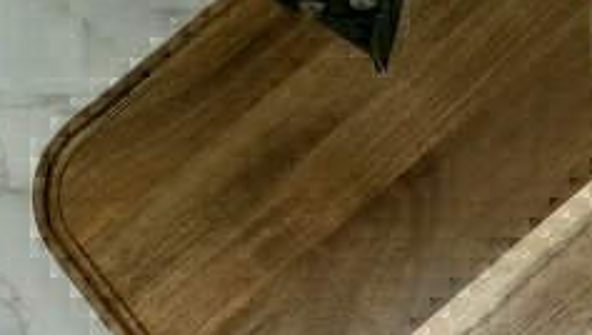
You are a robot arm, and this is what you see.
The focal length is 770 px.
Input: Could you estimate how far the spot at pixel (538, 121) is from the camera in m?
Output: 0.440m
Input: how far away is the spot at pixel (131, 138) from the spot at pixel (538, 121)
Answer in m.
Output: 0.239m
Input: Quick one: depth of the spot at pixel (538, 236) in m?
Output: 0.426m
Input: Along the viewing direction, how far away is the spot at pixel (345, 291) in m?
Output: 0.431m
Input: Give the depth of the spot at pixel (196, 176) relative to the camera. Answer in m.
Output: 0.455m
